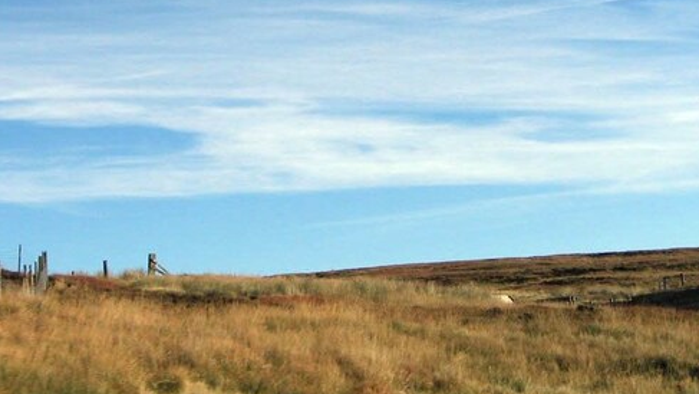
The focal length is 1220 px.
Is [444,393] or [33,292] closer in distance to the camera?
[444,393]

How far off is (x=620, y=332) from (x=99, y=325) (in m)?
14.0

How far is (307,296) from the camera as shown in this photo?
35.5 meters

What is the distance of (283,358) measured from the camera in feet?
72.7

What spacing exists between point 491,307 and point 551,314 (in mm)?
4672

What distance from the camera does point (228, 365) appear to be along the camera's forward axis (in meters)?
21.0

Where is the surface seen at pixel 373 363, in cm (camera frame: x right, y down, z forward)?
(45, 309, 2269)

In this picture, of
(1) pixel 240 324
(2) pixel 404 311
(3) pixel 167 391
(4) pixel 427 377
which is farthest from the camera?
(2) pixel 404 311

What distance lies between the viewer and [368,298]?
132 ft

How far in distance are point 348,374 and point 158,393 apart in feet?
13.8

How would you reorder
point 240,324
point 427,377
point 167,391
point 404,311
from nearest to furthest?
1. point 167,391
2. point 427,377
3. point 240,324
4. point 404,311

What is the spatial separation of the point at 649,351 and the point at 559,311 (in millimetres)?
8182

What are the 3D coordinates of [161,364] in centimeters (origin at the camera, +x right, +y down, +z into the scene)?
(-317, 282, 2038)

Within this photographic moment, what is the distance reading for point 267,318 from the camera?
28070mm

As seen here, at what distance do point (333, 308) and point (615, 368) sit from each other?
839 centimetres

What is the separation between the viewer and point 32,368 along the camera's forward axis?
694 inches

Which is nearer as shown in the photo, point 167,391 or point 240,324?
point 167,391

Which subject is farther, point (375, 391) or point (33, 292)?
point (33, 292)

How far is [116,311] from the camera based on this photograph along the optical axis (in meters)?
25.4

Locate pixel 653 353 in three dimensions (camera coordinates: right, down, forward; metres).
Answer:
(6.73, 3.45, 27.19)

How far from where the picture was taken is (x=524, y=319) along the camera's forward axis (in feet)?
108

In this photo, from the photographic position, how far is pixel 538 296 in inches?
2380

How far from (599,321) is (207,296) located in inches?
432
